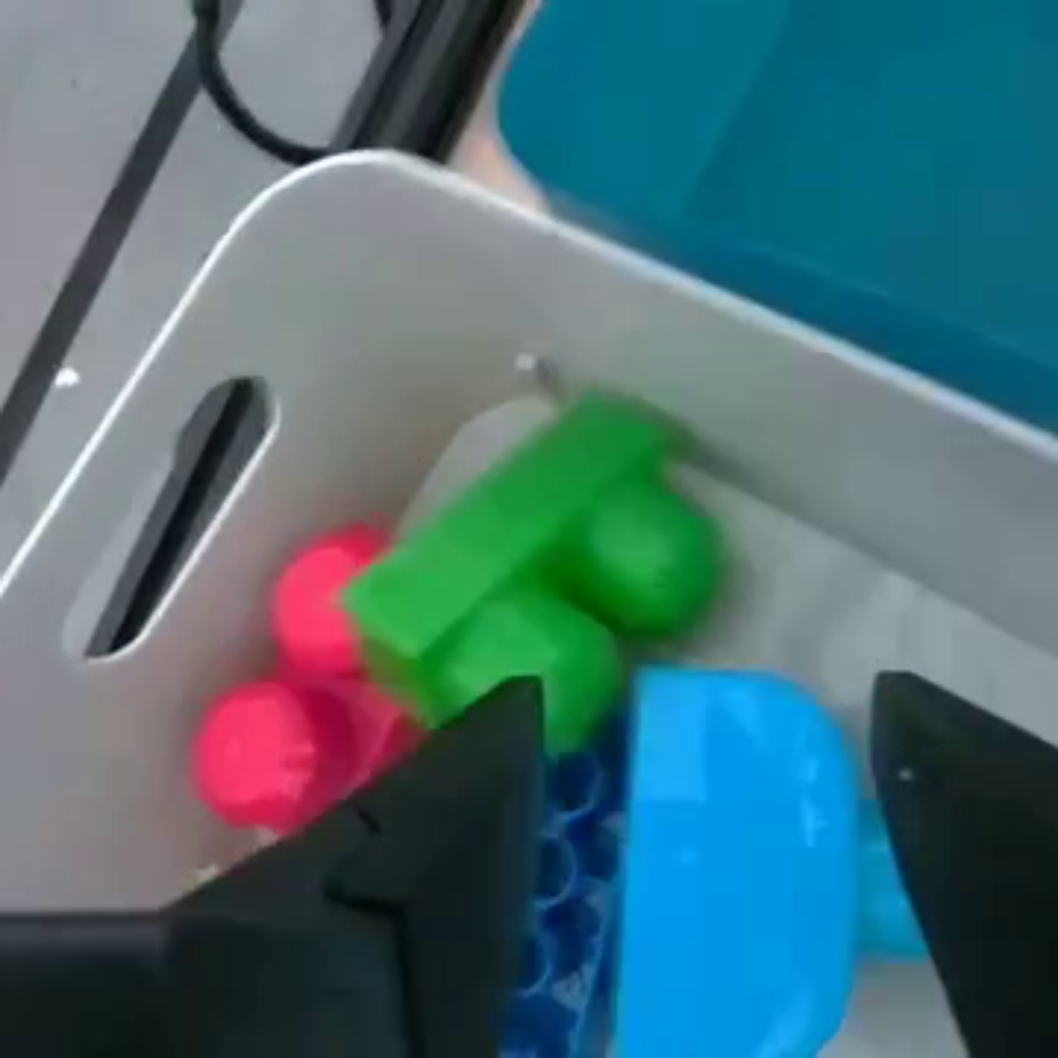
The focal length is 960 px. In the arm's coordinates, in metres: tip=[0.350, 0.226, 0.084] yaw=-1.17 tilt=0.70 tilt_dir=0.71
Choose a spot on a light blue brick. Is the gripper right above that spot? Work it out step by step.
Light blue brick: at (730, 809)
Where the gripper would land: (742, 738)
Gap right in the image ≈ -0.002 m
Gap up in the image ≈ -0.010 m
Image right, in the arm's axes = (cos(yaw), sin(yaw)) = (cos(-1.17), sin(-1.17)) = (0.390, -0.921)
Image up, in the arm's axes = (-sin(yaw), cos(yaw)) = (0.921, 0.390)
Move = gap right * image right + gap up * image up = -0.002 * (0.390, -0.921) + (-0.010) * (0.921, 0.390) = (-0.010, -0.002) m
Target = tip + move = (0.350, 0.226) + (-0.010, -0.002) = (0.340, 0.224) m
Distance to move = sqrt((-0.010)^2 + (-0.002)^2) = 0.010 m
Lined up (within 0.02 m)? 0.010 < 0.02, so yes
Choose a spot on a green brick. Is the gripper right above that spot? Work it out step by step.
Green brick: at (536, 559)
Where the gripper would land: (742, 738)
Gap right in the image ≈ -0.034 m
Gap up in the image ≈ 0.031 m
Image right, in the arm's axes = (cos(yaw), sin(yaw)) = (cos(-1.17), sin(-1.17)) = (0.390, -0.921)
Image up, in the arm's axes = (-sin(yaw), cos(yaw)) = (0.921, 0.390)
Move = gap right * image right + gap up * image up = -0.034 * (0.390, -0.921) + 0.031 * (0.921, 0.390) = (0.015, 0.043) m
Target = tip + move = (0.350, 0.226) + (0.015, 0.043) = (0.365, 0.269) m
Distance to move = sqrt(0.015^2 + 0.043^2) = 0.046 m
Lined up (within 0.02 m)? 0.046 >= 0.02, so no
